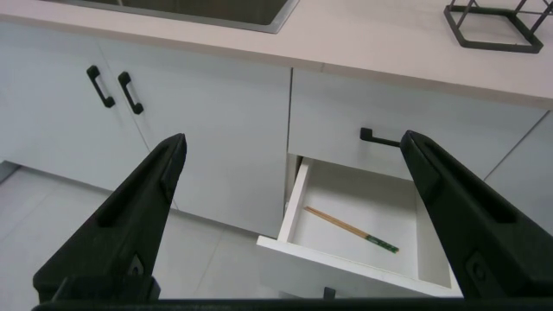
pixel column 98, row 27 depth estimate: 20.2 in
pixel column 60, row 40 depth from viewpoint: 22.6 in
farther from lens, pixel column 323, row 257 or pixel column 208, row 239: pixel column 208, row 239
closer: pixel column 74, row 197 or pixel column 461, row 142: pixel column 461, row 142
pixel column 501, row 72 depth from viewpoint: 16.5 in
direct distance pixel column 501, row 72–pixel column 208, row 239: 37.0 in
